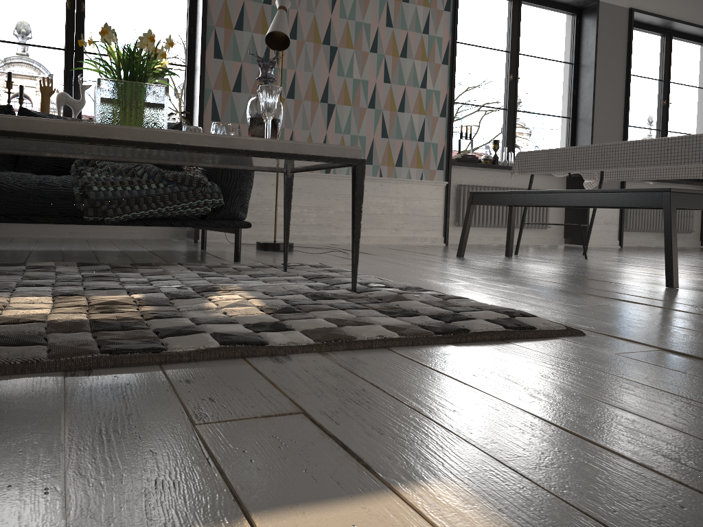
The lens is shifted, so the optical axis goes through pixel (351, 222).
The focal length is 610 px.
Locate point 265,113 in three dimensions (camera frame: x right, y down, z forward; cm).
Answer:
(-31, -40, 221)

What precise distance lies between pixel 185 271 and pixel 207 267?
21 centimetres

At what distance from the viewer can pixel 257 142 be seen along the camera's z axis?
6.13 ft

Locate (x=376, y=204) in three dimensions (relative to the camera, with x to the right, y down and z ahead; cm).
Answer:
(22, -15, 538)

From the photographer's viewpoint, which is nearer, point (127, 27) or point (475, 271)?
point (475, 271)

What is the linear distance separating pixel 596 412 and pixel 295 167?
1.70m

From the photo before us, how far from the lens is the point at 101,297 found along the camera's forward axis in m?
1.72

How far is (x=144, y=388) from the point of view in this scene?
961 mm

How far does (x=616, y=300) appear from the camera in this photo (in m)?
2.27

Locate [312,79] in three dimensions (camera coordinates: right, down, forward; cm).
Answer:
(-32, -119, 509)

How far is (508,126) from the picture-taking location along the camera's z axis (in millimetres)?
6230

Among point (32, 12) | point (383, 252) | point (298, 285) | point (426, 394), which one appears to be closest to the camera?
point (426, 394)

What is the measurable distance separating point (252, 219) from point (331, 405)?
407 cm

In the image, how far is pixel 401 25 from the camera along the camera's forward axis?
5.43 m

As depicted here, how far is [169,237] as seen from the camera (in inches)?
192

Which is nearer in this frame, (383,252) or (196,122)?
(383,252)

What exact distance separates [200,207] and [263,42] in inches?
92.5

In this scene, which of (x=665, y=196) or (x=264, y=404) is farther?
(x=665, y=196)

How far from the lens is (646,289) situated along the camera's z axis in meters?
2.67

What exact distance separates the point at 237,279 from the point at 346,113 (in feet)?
10.4

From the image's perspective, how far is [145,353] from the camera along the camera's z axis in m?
1.12

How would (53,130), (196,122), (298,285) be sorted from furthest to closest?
1. (196,122)
2. (298,285)
3. (53,130)

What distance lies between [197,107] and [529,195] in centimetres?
260
